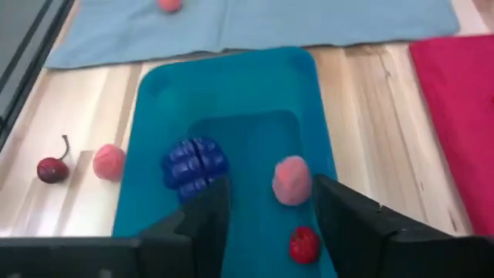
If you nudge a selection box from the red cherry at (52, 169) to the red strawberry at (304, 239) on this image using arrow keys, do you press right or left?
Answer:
right
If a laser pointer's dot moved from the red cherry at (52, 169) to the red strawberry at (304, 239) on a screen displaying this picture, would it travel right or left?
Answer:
right
